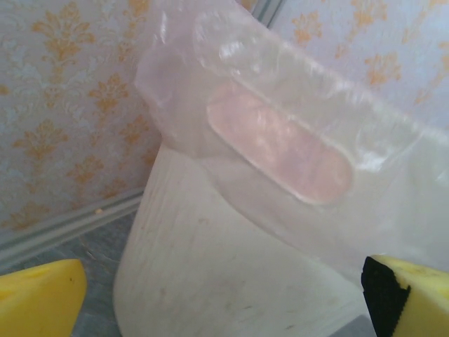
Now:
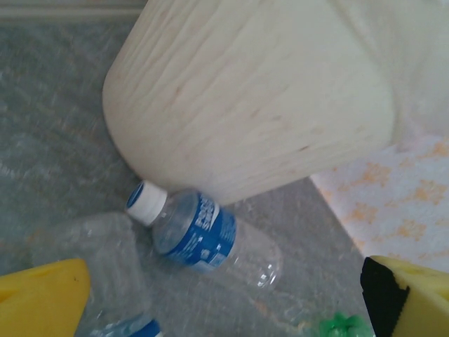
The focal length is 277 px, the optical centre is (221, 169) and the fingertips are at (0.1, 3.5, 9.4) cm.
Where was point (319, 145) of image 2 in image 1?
[303, 321]
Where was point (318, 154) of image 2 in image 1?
[309, 328]
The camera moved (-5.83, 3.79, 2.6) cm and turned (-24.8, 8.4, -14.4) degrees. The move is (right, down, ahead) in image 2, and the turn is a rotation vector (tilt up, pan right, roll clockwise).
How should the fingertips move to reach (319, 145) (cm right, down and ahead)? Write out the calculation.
Match in image 1: (303, 321)
Lens distortion: small
Corrected for the turn = (303, 321) rotated by (24.8, -8.4, 14.4) degrees = (232, 195)
Disparity in x = 232 - 319 = -87 px
Pixels from centre = 232 - 221 = 11 px
Depth = (focal length × move right - pixels from centre × move ahead) / disparity = (277 × (-5.83) - 11 × 2.6) / (-87) = (-1614.91 - 28.6) / (-87) = -1643.51 / (-87) = 18.9 cm
Right of the camera = (x - centre x) × depth / focal length = (319 - 221) × 18.9 / 277 = 6.7 cm
Down from the camera = (y - centre y) × depth / focal length = (145 - 169) × 18.9 / 277 = -1.6 cm
From the fingertips = (right, down, depth) - fingertips = (6.7, -1.6, 18.9) - (0.1, 3.5, 9.4) = (6.6, -5.1, 9.5) cm
Is that point where the fingertips would close? no
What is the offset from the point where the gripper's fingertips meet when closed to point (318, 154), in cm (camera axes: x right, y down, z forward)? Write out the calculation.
Match in image 1: (309, 328)
Lens distortion: small
Corrected for the turn = (309, 328) rotated by (24.8, -8.4, 14.4) degrees = (235, 201)
Disparity in x = 235 - 318 = -83 px
Pixels from centre = 235 - 221 = 14 px
Depth = (focal length × move right - pixels from centre × move ahead) / disparity = (277 × (-5.83) - 14 × 2.6) / (-83) = (-1614.91 - 36.4) / (-83) = -1651.31 / (-83) = 19.9 cm
Right of the camera = (x - centre x) × depth / focal length = (318 - 221) × 19.9 / 277 = 7.0 cm
Down from the camera = (y - centre y) × depth / focal length = (154 - 169) × 19.9 / 277 = -1.1 cm
From the fingertips = (right, down, depth) - fingertips = (7.0, -1.1, 19.9) - (0.1, 3.5, 9.4) = (6.9, -4.6, 10.5) cm
Is that point where the fingertips would close? no
